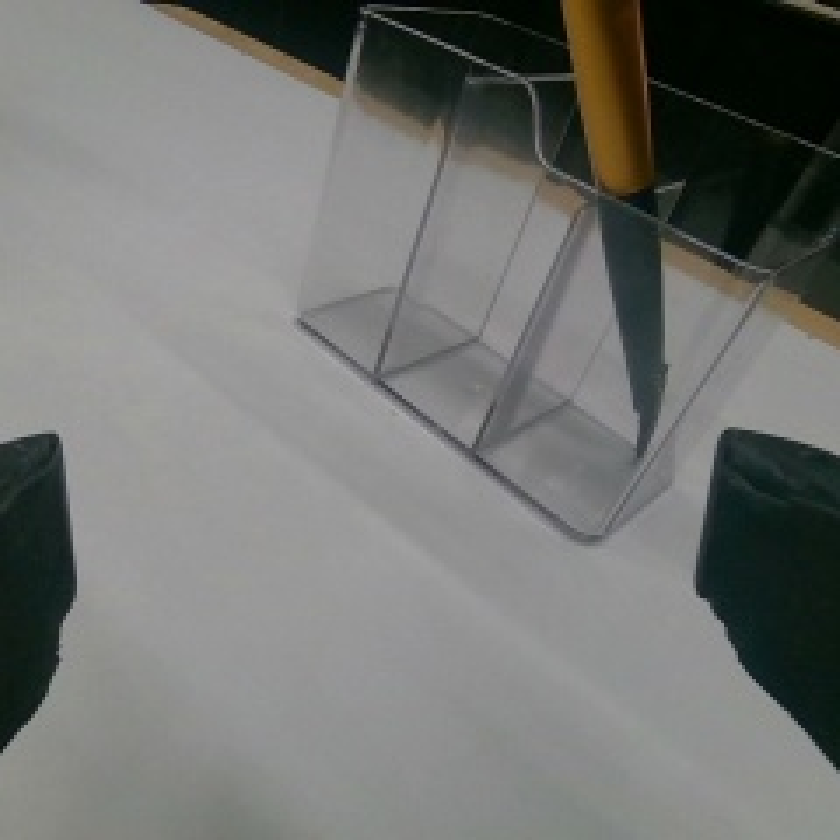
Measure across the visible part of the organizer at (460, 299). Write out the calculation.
Physical size ≈ 12.6 cm
Opposite edges: (325, 189), (737, 356)
Apparent size = sqrt((737 - 325)^2 + (356 - 189)^2) = 445 px
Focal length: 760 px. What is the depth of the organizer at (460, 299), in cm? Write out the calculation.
Distance = focal length * physical size / apparent size = 760 * 12.6 / 445 = 21.5 cm
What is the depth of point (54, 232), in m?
0.283
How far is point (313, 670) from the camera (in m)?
0.162
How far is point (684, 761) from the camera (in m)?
0.164
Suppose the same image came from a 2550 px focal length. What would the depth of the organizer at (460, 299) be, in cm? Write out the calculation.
Distance = focal length * physical size / apparent size = 2550 * 12.6 / 445 = 72.2 cm
